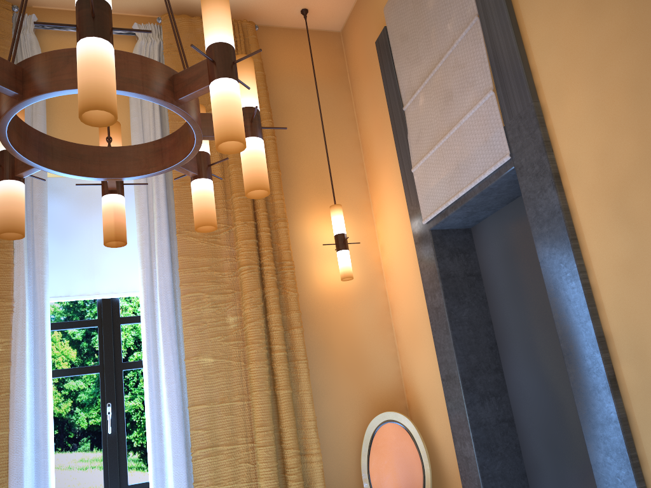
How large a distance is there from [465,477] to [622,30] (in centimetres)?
236

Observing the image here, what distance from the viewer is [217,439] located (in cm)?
332

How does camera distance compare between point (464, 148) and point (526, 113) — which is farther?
point (464, 148)

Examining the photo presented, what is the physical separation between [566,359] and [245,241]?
6.76ft

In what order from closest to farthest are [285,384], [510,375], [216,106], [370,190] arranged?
[216,106] → [510,375] → [285,384] → [370,190]

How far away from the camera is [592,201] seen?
2.24 meters

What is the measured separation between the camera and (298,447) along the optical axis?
339 centimetres

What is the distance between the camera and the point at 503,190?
9.51 ft

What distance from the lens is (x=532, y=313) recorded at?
9.81 feet

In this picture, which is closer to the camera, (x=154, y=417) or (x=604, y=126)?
(x=604, y=126)

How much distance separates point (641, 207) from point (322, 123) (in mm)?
2510

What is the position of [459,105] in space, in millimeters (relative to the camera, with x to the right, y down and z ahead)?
(714, -801, 3007)

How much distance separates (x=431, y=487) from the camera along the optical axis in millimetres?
3612

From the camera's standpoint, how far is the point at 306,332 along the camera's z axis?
12.5 ft

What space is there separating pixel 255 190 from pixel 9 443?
84.2 inches

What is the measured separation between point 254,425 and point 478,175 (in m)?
1.93

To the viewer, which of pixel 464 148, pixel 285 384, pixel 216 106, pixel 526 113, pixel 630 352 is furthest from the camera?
pixel 285 384

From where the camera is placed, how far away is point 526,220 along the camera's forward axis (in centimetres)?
300

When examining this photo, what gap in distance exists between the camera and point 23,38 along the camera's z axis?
377 cm

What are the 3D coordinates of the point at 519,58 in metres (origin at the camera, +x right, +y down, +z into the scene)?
(0.88, -0.89, 2.55)

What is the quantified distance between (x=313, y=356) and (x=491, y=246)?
4.50 ft

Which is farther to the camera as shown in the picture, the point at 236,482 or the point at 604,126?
the point at 236,482

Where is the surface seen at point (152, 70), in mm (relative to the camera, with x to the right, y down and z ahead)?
(-510, -545, 1659)
